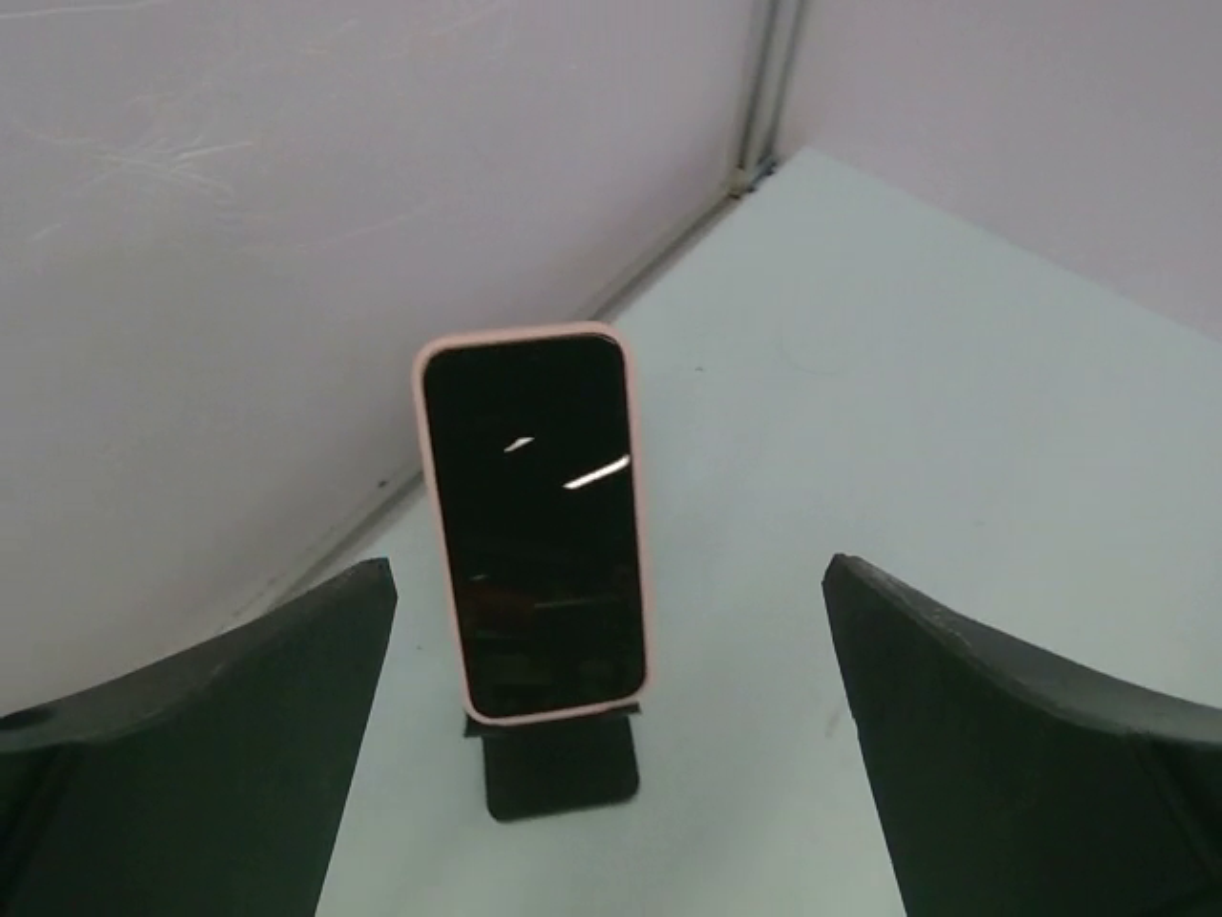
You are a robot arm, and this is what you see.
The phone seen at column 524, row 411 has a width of 7.1 cm.
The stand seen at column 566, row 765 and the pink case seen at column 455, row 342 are 20.6 cm apart.
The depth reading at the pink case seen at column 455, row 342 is 24.4 cm.
